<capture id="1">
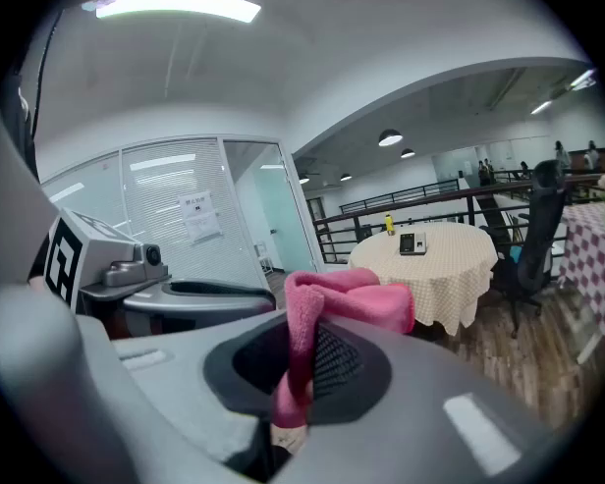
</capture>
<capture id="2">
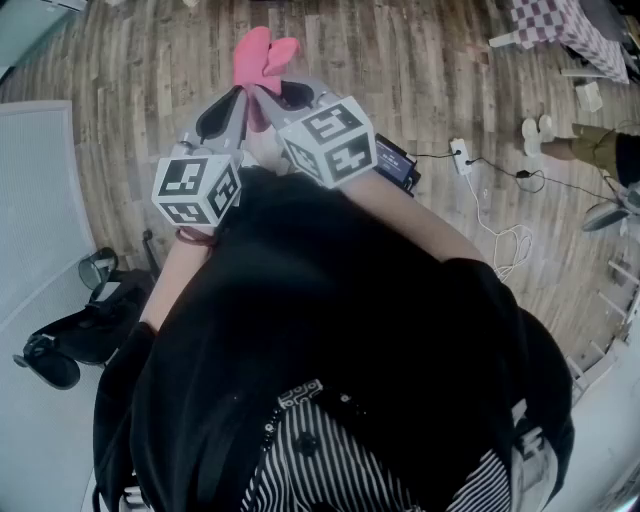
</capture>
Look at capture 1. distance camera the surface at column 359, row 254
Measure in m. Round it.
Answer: 1.1 metres.
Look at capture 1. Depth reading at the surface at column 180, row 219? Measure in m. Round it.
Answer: 1.2 metres.
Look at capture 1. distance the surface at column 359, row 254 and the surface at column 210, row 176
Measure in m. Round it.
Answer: 1.7 metres.
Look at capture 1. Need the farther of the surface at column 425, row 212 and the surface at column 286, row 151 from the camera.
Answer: The surface at column 425, row 212.
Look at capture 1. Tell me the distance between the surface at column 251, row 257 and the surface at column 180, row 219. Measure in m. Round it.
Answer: 0.9 metres.
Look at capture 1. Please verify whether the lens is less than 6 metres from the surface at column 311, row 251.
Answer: Yes.
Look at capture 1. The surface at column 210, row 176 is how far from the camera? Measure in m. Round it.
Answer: 1.4 metres.
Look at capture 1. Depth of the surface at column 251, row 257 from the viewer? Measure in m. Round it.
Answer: 1.7 metres.
